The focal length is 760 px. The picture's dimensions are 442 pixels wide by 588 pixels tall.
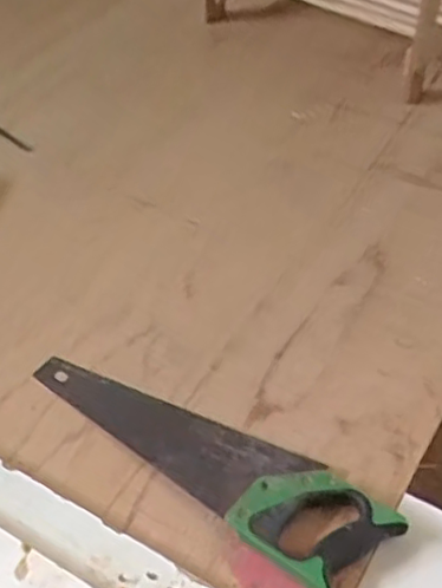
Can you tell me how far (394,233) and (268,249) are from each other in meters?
0.174

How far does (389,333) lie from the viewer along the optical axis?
0.927 m

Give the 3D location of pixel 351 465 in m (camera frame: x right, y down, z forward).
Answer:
(0.139, 0.184, 0.800)

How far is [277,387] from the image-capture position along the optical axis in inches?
34.56

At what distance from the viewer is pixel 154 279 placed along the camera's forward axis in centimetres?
100.4

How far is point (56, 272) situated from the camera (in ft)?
3.371

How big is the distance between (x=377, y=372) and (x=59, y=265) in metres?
0.450

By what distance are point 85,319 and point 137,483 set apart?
262 mm

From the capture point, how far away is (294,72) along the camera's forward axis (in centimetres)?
147.6

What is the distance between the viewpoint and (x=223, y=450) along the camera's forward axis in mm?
807

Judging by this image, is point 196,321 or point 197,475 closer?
point 197,475

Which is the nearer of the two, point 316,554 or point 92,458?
point 316,554

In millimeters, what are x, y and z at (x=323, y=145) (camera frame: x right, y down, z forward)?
(158, -229, 1193)

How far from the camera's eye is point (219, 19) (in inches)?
60.45

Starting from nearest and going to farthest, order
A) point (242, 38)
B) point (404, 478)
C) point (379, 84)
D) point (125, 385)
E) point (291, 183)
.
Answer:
point (404, 478) < point (125, 385) < point (291, 183) < point (379, 84) < point (242, 38)

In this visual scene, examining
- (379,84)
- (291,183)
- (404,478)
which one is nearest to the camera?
(404,478)

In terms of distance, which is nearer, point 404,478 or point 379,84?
point 404,478

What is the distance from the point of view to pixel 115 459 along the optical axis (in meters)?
0.808

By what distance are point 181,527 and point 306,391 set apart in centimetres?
22.2

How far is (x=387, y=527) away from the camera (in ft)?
2.378

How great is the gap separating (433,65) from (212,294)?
605 millimetres

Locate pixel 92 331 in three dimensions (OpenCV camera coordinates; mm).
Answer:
(-163, 48, 957)

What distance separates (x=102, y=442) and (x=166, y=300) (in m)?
0.226
